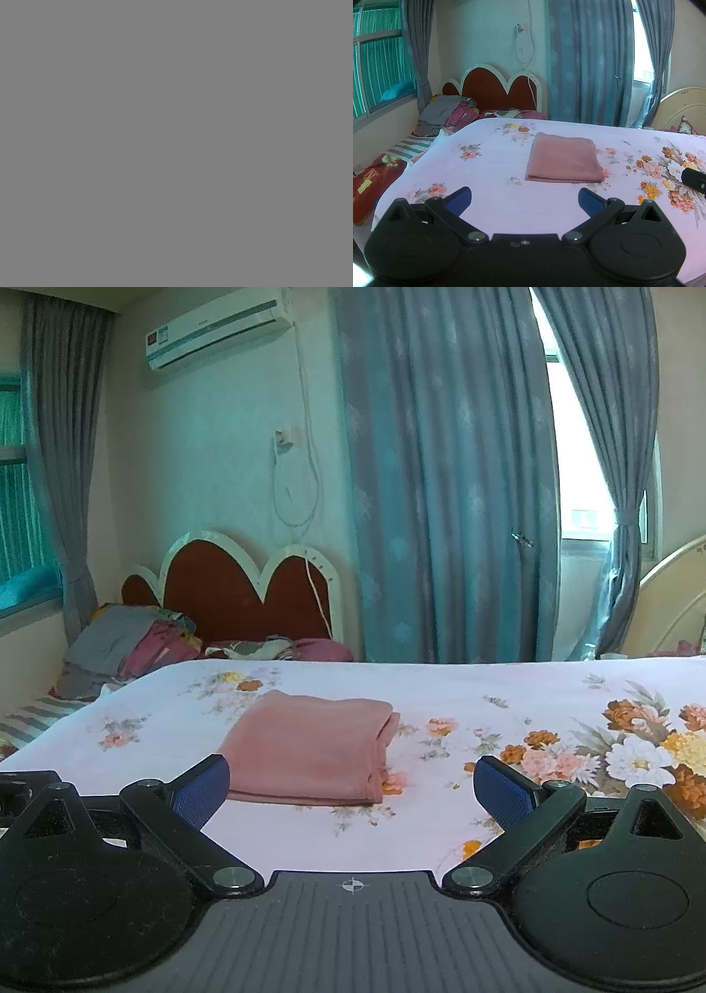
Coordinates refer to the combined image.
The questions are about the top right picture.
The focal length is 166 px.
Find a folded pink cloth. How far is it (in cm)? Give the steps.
Position in the image: (564, 161)
Edges: (530, 155), (599, 162)
Apparent size = √((599 - 530)² + (162 - 155)²) = 69 px
Actual size ≈ 24.4 cm
Depth = focal length · actual size / apparent size = 166 · 24.4 / 69 = 58.7 cm
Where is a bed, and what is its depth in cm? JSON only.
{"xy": [494, 159], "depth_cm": 60.9}
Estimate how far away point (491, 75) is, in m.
1.761
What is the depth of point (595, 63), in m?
1.367
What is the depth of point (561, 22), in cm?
123.6
